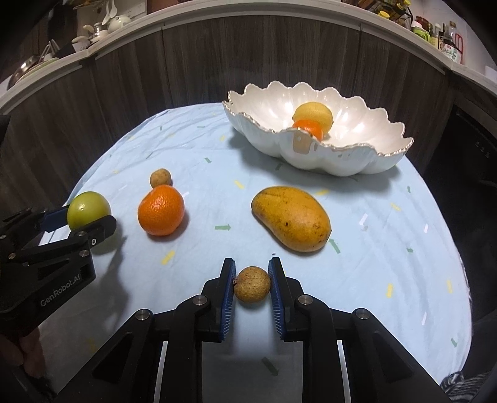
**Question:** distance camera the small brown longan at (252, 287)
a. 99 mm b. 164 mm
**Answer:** a

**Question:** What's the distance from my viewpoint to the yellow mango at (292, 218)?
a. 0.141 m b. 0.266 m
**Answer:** a

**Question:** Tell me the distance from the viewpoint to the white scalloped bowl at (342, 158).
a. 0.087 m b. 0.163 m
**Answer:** b

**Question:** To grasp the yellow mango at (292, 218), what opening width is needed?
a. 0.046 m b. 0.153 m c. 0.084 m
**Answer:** a

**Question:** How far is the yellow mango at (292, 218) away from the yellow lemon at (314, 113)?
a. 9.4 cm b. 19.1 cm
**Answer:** b

